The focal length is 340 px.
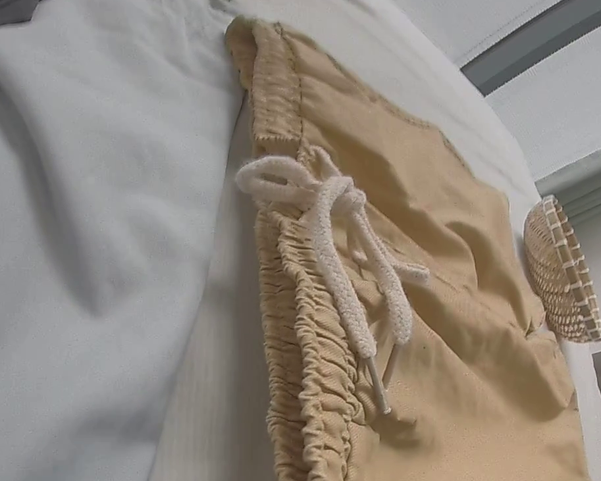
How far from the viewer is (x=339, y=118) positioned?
8.54 inches

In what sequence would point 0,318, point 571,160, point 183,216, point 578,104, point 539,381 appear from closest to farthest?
point 0,318 < point 183,216 < point 539,381 < point 578,104 < point 571,160

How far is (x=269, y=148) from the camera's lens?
0.17m

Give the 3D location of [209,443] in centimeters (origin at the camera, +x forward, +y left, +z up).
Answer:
(10.9, 3.5, -7.3)

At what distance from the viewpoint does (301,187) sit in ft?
0.44

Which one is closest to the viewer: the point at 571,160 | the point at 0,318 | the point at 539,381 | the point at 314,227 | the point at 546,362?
the point at 0,318

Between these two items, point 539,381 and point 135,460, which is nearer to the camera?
point 135,460

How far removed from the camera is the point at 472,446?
0.19 metres

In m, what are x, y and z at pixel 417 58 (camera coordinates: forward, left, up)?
(0.660, -0.226, 0.376)

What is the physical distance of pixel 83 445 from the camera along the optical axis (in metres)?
0.07

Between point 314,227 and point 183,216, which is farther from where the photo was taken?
point 183,216

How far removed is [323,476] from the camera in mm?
68

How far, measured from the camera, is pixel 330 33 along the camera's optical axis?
0.40 metres

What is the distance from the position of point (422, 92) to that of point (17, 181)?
564mm

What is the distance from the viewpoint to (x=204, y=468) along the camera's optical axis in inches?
4.02

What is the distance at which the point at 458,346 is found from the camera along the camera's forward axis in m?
0.21

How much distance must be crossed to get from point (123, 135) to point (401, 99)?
39.3 cm

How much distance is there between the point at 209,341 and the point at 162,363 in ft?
0.09

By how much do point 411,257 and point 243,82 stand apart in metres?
0.16

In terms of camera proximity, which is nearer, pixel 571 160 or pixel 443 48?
pixel 443 48

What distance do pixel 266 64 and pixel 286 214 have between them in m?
0.13

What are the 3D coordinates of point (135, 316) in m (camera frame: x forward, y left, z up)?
(0.107, 0.056, -0.023)

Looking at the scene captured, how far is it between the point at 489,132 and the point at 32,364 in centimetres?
106.6
